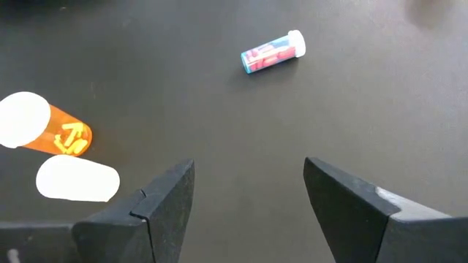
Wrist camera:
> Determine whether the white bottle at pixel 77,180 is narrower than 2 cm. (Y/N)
N
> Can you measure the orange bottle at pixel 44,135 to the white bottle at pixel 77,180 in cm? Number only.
4.9
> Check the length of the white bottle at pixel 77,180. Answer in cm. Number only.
6.7
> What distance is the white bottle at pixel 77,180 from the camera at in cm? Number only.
18.0
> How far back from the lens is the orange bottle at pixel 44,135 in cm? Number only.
19.2
